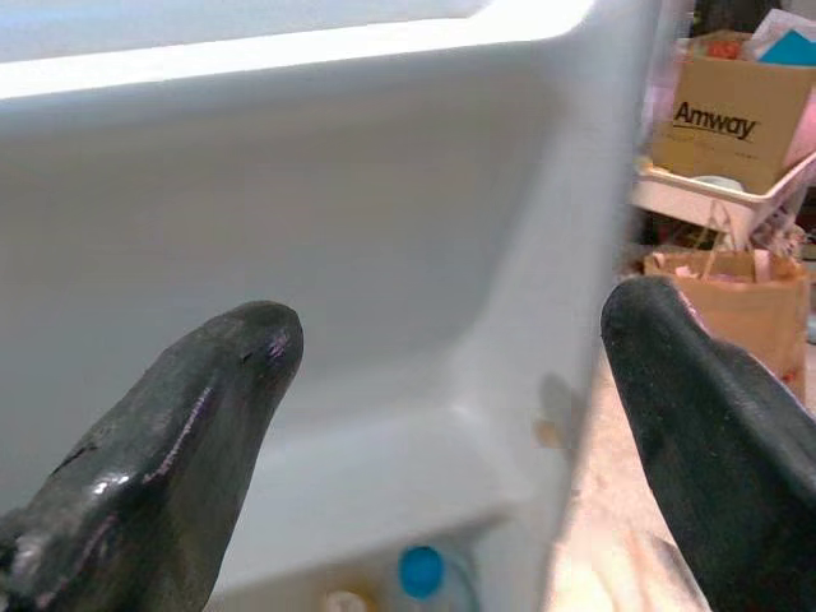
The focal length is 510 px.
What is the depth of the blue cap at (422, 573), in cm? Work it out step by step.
Physical size ≈ 3.4 cm
Edges: (398, 573), (444, 573)
Size in pixels = 444 - 398 = 46 px
Depth = focal length · physical size / size in pixels = 510 · 3.4 / 46 = 37.7 cm
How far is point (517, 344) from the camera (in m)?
0.23
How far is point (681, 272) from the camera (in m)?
1.13
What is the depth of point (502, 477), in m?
0.25
